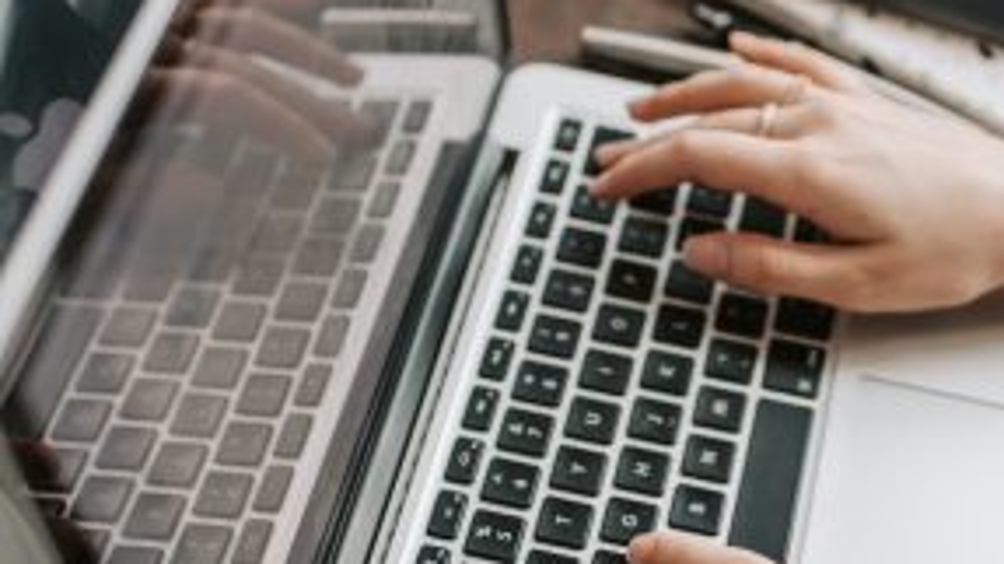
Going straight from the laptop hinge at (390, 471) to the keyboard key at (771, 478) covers 11.5 cm.
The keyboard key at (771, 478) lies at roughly 72.5 cm from the camera.
